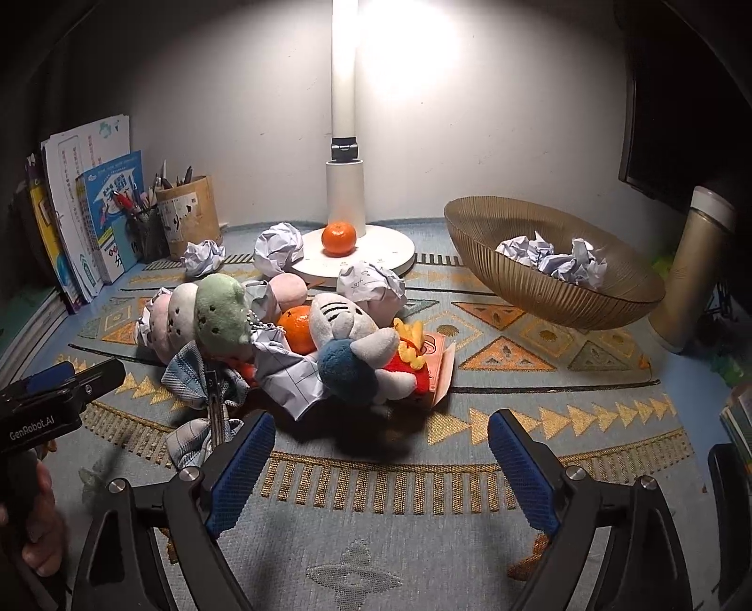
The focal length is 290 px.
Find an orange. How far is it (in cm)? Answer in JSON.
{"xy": [338, 238], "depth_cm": 30.4}
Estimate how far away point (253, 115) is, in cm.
31.2
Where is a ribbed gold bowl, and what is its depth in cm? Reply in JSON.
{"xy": [479, 223], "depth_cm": 35.2}
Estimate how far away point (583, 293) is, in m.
0.17
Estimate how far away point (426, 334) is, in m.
0.21
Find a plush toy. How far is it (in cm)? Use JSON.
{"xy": [353, 348], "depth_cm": 13.6}
